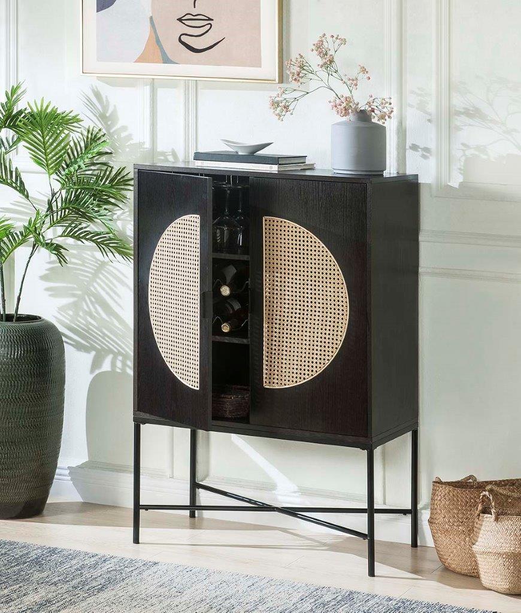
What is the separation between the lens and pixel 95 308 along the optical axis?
711cm

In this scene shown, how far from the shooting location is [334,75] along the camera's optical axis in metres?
6.20

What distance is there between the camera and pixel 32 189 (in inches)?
283

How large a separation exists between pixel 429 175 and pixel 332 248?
59 centimetres

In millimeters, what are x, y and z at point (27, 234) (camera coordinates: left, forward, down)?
(822, 6539, -252)

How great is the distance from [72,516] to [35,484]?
218mm

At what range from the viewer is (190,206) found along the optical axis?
581 cm

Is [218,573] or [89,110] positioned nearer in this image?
[218,573]

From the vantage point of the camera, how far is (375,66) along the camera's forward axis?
20.0ft

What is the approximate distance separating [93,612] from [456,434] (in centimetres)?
147

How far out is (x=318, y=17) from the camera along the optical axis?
6205 mm

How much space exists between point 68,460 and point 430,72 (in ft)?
7.61

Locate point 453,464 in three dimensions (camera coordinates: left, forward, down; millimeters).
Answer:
(-643, 6195, 529)

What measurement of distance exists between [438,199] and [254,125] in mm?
801

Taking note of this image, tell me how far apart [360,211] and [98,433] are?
2.08 metres

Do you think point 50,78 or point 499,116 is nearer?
point 499,116

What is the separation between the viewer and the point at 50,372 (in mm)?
6669

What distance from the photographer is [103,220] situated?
670 cm

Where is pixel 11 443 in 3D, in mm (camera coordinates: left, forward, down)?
(890, 6616, 490)

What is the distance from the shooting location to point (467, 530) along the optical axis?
5.74 metres
